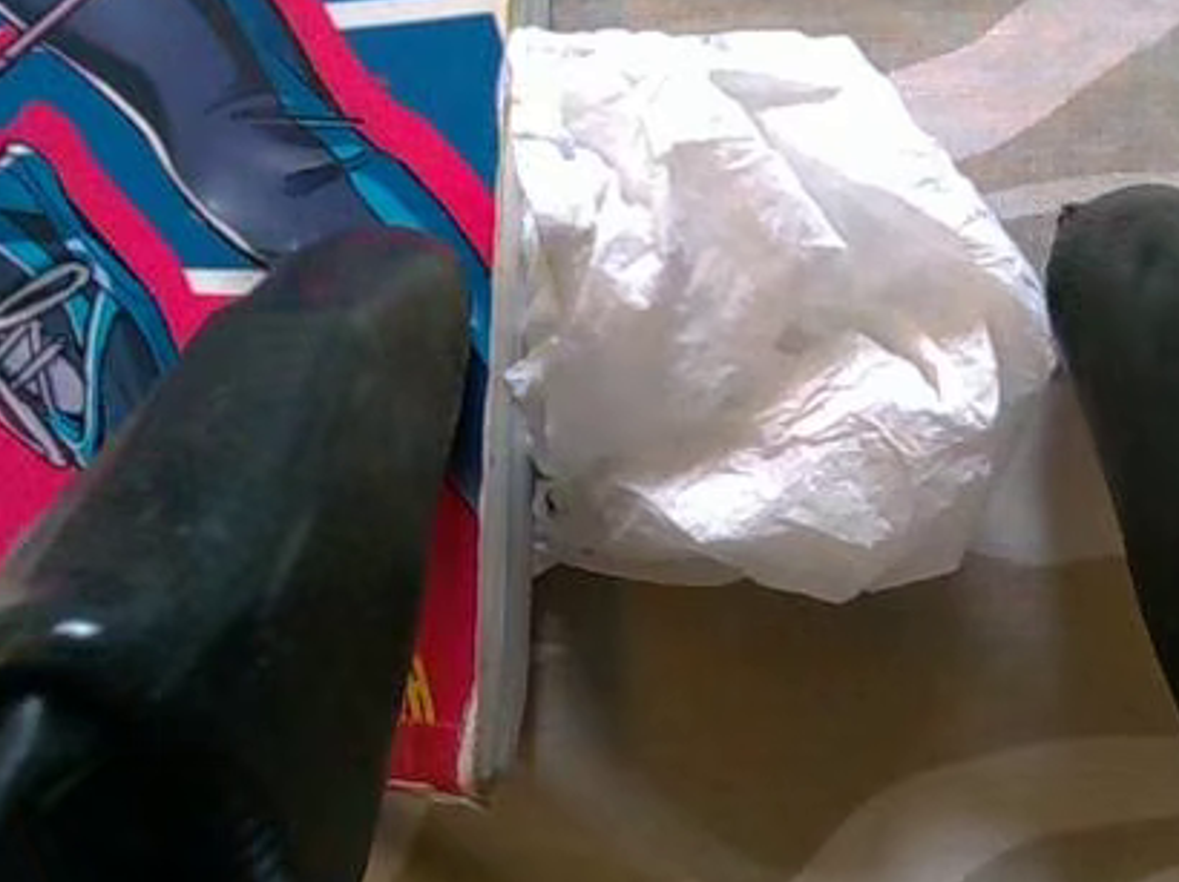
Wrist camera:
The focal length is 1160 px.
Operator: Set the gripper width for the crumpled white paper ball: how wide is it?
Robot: That'd be about 0.045 m.
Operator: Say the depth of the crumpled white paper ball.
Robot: Maybe 0.090 m.
